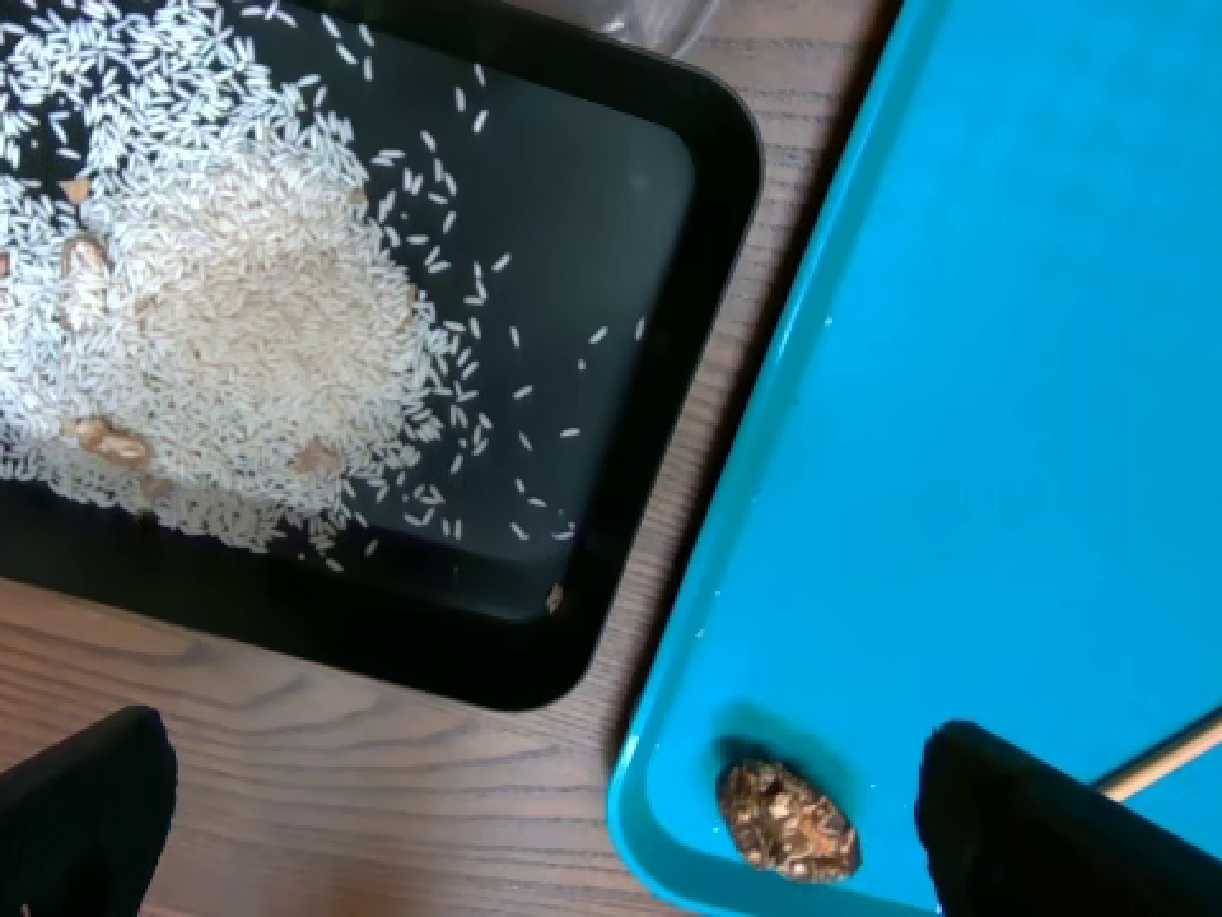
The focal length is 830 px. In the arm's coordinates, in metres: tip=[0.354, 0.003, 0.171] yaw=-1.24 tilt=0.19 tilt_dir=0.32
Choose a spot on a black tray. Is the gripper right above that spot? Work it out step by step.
Black tray: at (612, 174)
Where the gripper would land: (546, 421)
Error right in the picture: about 0.019 m
Error up in the picture: about 0.075 m
Picture right, in the arm's axes = (cos(yaw), sin(yaw)) = (cos(-1.24), sin(-1.24)) = (0.325, -0.946)
Picture up, in the arm's axes = (-sin(yaw), cos(yaw)) = (0.946, 0.325)
Move = error right * picture right + error up * picture up = 0.019 * (0.325, -0.946) + 0.075 * (0.946, 0.325) = (0.077, 0.006) m
Goal = tip + move = (0.354, 0.003) + (0.077, 0.006) = (0.431, 0.009) m
Distance to move = sqrt(0.077^2 + 0.006^2) = 0.077 m
Lined up (within 0.02 m)? 0.077 >= 0.02, so no
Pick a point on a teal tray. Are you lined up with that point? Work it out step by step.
Teal tray: at (1032, 546)
Where the gripper would land: (546, 421)
Error right in the picture: about 0.163 m
Error up in the picture: about -0.041 m
Picture right, in the arm's axes = (cos(yaw), sin(yaw)) = (cos(-1.24), sin(-1.24)) = (0.325, -0.946)
Picture up, in the arm's axes = (-sin(yaw), cos(yaw)) = (0.946, 0.325)
Move = error right * picture right + error up * picture up = 0.163 * (0.325, -0.946) + (-0.041) * (0.946, 0.325) = (0.014, -0.168) m
Goal = tip + move = (0.354, 0.003) + (0.014, -0.168) = (0.368, -0.165) m
Distance to move = sqrt(0.014^2 + (-0.168)^2) = 0.169 m
Lined up (within 0.02 m)? 0.169 >= 0.02, so no
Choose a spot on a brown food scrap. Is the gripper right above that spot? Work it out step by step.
Brown food scrap: at (793, 831)
Where the gripper would land: (546, 421)
Error right in the picture: about 0.084 m
Error up in the picture: about -0.135 m
Picture right, in the arm's axes = (cos(yaw), sin(yaw)) = (cos(-1.24), sin(-1.24)) = (0.325, -0.946)
Picture up, in the arm's axes = (-sin(yaw), cos(yaw)) = (0.946, 0.325)
Move = error right * picture right + error up * picture up = 0.084 * (0.325, -0.946) + (-0.135) * (0.946, 0.325) = (-0.100, -0.123) m
Goal = tip + move = (0.354, 0.003) + (-0.100, -0.123) = (0.254, -0.120) m
Distance to move = sqrt((-0.100)^2 + (-0.123)^2) = 0.159 m
Lined up (within 0.02 m)? 0.159 >= 0.02, so no
